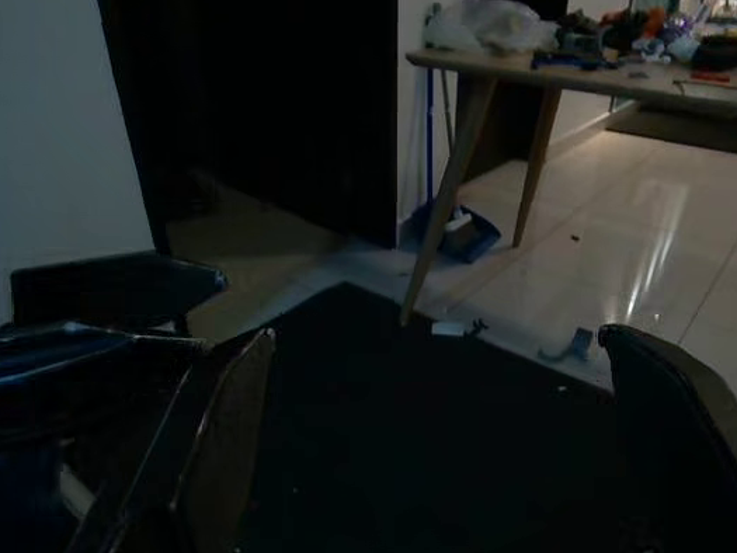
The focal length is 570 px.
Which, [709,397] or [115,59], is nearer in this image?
[709,397]

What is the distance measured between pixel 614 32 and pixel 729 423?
4.402 feet

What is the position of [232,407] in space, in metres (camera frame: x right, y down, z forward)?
(-0.021, 0.020, 0.088)

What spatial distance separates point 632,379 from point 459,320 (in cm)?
143.3

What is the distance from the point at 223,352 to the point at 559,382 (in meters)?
1.269

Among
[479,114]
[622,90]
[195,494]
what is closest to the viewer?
[195,494]

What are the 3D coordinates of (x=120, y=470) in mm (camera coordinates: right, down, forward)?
(-31, 24, 74)

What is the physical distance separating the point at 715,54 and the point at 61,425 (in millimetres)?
1224

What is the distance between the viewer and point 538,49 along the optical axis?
1.150 metres

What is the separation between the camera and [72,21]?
36.49 inches

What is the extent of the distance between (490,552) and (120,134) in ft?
3.155

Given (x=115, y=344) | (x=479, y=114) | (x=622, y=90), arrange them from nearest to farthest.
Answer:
1. (x=115, y=344)
2. (x=622, y=90)
3. (x=479, y=114)

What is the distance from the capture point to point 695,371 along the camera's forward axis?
8.6 cm

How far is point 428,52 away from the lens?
3.941ft

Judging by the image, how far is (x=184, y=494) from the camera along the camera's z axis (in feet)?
0.231

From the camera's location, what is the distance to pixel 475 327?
4.828 feet

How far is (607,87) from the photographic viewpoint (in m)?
0.948

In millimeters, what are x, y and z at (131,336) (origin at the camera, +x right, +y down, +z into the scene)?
(-48, 12, 117)

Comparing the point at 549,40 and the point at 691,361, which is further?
the point at 549,40

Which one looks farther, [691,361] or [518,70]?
[518,70]

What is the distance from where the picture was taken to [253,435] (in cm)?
10.2

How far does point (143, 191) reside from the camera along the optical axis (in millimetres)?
1115

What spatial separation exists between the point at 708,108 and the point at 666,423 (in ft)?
3.146
